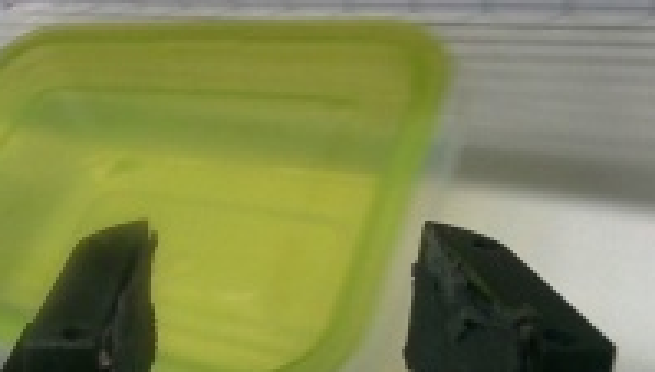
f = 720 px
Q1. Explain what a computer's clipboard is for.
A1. It temporarily holds copied or cut data so that it can be pasted elsewhere.

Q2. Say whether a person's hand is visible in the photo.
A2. No, there is no hand in view.

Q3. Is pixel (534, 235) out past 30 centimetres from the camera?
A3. Nope.

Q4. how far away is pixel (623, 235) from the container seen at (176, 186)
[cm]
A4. 13.3

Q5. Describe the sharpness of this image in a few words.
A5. Blurry and low resolution

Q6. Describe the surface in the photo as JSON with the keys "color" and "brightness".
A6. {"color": "white", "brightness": "light"}

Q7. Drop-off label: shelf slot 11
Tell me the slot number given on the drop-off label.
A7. Slot 11

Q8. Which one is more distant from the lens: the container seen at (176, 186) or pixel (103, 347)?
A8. container seen at (176, 186)

